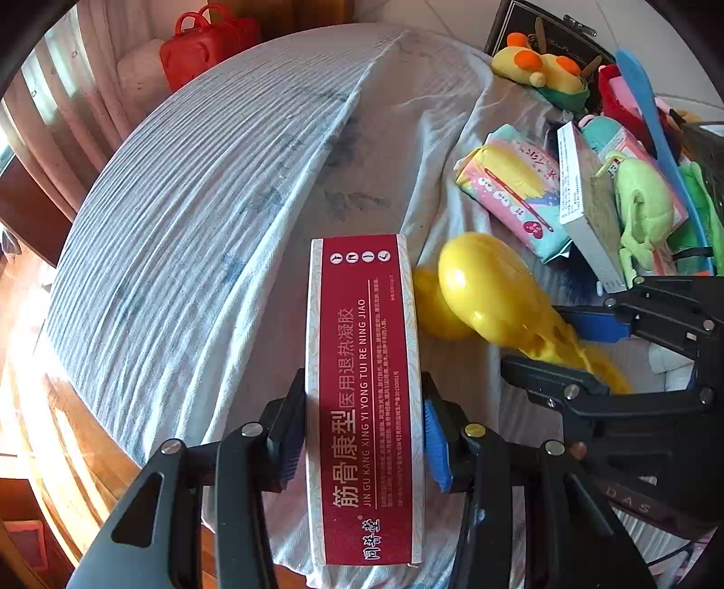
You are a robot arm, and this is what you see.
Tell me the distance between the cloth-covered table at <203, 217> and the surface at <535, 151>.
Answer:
22.5 centimeters
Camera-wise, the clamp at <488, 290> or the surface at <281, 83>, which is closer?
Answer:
The clamp at <488, 290>
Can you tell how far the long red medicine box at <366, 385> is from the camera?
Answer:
9.8 centimeters
